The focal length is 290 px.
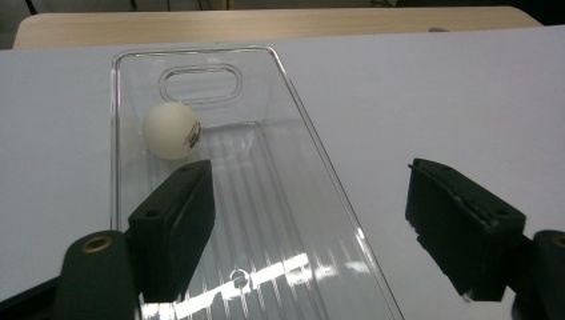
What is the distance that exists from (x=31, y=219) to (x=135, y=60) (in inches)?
4.57

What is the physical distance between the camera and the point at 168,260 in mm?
67

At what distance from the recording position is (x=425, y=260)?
0.198 m

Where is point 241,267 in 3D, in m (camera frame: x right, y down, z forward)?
(-0.024, 0.067, 0.178)

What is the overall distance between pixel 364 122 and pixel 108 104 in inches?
8.74

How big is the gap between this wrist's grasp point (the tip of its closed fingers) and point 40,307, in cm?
8.4

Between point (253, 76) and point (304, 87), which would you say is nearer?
point (253, 76)

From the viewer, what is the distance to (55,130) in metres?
0.213

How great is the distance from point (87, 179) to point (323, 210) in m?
0.165

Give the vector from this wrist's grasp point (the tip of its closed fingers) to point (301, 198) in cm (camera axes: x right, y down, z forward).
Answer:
(0.4, 2.1, 9.9)

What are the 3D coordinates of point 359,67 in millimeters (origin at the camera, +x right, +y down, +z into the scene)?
(86, -102, 318)

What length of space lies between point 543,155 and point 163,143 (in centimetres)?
35.1

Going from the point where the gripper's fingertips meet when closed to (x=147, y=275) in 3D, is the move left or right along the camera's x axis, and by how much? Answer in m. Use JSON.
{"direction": "left", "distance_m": 0.043}

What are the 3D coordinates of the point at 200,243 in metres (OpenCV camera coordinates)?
(-0.024, 0.025, 0.086)

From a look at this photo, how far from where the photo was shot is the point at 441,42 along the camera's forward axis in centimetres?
38.4

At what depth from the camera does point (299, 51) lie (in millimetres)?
317

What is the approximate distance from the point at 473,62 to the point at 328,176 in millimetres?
292

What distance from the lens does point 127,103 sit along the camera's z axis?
19.9cm

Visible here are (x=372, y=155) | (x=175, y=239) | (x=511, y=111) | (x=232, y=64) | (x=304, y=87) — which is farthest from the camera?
(x=511, y=111)

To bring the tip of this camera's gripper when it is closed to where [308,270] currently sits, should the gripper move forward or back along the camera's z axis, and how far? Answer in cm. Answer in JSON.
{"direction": "forward", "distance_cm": 7.0}

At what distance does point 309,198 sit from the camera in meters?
0.212

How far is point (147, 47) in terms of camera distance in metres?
0.280

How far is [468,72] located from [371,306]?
12.45 inches

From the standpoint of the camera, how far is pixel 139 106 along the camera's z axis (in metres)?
0.205

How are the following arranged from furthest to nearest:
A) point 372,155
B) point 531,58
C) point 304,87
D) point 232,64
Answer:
point 531,58 → point 304,87 → point 372,155 → point 232,64

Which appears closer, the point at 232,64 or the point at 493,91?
the point at 232,64

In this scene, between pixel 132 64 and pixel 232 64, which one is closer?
pixel 132 64
